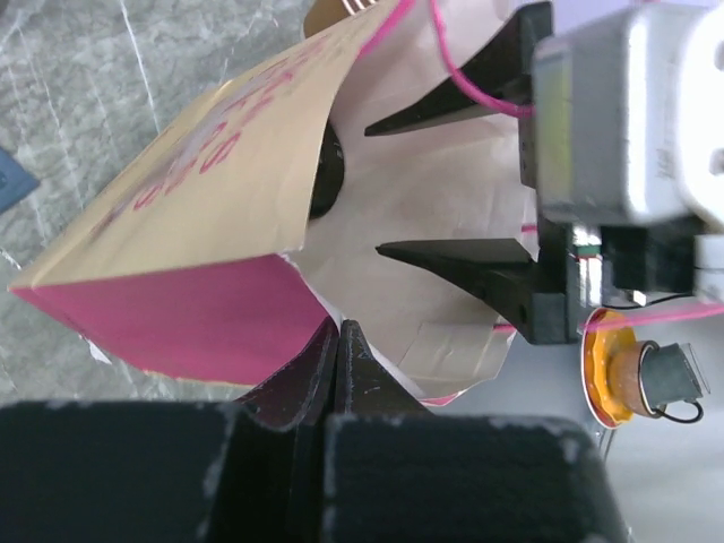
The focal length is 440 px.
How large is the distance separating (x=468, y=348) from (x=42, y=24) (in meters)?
0.396

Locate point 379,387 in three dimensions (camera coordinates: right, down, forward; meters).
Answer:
(0.004, 0.022, 0.086)

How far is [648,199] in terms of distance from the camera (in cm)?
8.3

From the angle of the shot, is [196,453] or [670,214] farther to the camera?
[670,214]

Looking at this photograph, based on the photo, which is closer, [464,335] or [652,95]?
[652,95]

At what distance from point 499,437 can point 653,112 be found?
0.076m

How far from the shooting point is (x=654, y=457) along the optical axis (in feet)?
2.749

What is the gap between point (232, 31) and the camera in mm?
441

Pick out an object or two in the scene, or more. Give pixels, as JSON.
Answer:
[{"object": "black lid", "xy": [326, 170]}]

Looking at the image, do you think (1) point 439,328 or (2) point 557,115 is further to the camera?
(1) point 439,328

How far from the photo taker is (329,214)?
35.4 centimetres

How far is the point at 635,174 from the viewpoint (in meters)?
0.083

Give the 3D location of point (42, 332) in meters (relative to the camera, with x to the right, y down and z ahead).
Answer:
(-0.227, 0.041, 0.313)

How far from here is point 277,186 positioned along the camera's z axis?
4.90 inches

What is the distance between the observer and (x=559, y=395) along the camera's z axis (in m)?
0.721

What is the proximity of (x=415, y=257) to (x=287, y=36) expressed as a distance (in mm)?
375

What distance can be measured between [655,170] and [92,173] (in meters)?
0.380

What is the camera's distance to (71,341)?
1.058 ft
